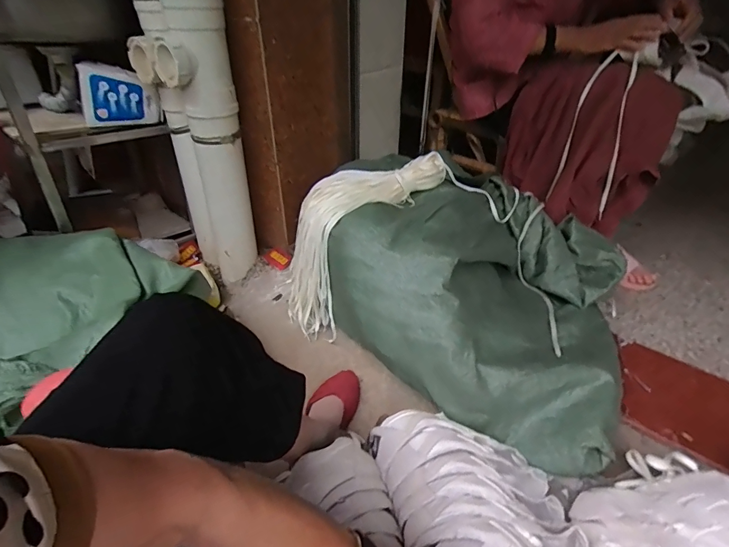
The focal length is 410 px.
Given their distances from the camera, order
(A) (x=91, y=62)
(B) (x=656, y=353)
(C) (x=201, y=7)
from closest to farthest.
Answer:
(C) (x=201, y=7)
(B) (x=656, y=353)
(A) (x=91, y=62)

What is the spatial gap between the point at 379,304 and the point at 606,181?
2.077ft

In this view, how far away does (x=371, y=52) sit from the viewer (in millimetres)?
1120

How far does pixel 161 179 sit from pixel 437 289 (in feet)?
3.302

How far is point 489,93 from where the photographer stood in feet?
3.606

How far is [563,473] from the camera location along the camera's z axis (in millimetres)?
600

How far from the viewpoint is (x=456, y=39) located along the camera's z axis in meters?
1.138

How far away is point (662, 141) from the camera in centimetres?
89.1

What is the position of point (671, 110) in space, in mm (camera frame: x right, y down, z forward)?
(667, -354, 881)

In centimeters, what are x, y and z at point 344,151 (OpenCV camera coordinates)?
(-5.4, -32.3, 107.2)

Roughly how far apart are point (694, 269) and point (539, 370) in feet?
2.276

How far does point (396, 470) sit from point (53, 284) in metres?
0.724

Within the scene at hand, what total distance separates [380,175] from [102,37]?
73.5 cm

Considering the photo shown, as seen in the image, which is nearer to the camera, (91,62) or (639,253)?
(91,62)

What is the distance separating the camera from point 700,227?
1.185 meters

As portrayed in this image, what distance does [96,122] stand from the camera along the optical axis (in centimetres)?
97.3

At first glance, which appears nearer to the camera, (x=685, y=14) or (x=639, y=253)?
(x=685, y=14)

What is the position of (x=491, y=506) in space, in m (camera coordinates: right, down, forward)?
(0.159, 0.293, 0.509)

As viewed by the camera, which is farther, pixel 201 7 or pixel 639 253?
pixel 639 253

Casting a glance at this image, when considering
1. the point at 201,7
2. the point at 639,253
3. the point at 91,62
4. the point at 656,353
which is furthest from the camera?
the point at 639,253

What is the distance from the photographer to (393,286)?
0.643 meters

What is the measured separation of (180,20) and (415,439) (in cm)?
81.6

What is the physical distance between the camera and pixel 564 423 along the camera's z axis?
645 mm
